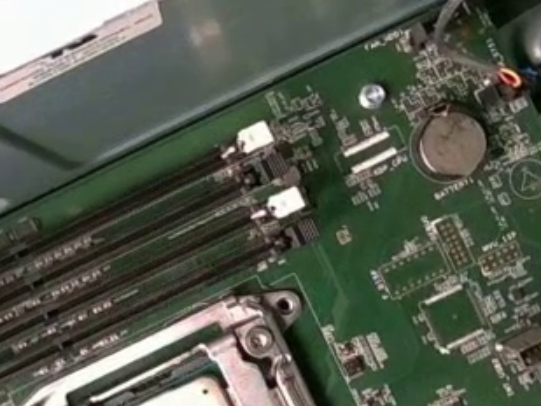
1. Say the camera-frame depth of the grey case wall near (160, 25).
12 centimetres
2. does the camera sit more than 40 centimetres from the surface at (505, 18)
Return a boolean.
False
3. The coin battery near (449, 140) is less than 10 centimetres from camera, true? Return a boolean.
False
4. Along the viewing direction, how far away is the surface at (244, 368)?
21 centimetres
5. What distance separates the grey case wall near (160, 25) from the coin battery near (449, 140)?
12 centimetres
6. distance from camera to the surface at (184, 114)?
21 centimetres
